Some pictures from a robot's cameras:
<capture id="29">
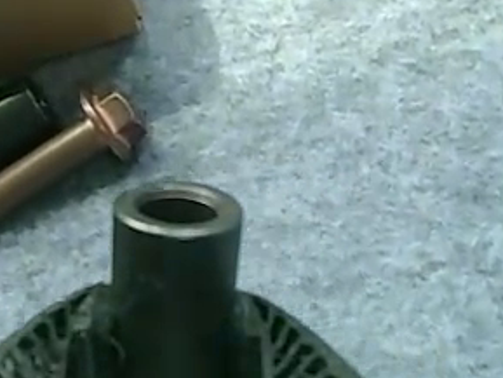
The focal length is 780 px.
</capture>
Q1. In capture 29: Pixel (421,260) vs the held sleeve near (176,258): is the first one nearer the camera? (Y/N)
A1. N.

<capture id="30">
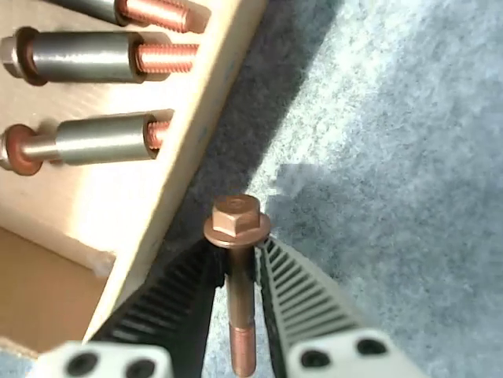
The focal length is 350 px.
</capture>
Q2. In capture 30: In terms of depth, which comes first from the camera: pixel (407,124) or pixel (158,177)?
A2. Pixel (158,177).

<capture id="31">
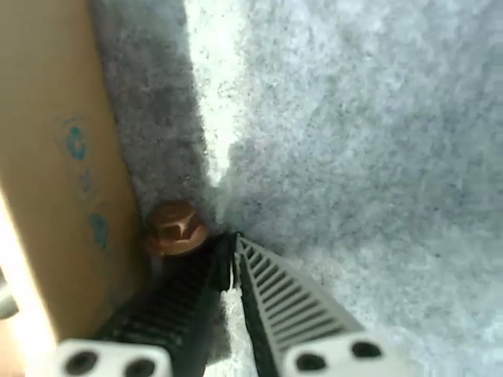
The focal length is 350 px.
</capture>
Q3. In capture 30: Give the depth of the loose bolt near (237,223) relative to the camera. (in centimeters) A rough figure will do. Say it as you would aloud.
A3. Eleven centimetres.

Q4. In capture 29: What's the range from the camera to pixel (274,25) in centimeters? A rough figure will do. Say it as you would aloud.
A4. Twenty centimetres.

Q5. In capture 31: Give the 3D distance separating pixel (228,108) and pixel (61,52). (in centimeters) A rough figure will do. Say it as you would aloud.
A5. Four centimetres.

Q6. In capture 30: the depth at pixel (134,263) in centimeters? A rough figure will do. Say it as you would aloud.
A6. Eleven centimetres.

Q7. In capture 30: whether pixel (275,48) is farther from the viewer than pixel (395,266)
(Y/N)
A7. N.

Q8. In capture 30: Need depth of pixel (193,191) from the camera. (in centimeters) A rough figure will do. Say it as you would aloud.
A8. Fifteen centimetres.

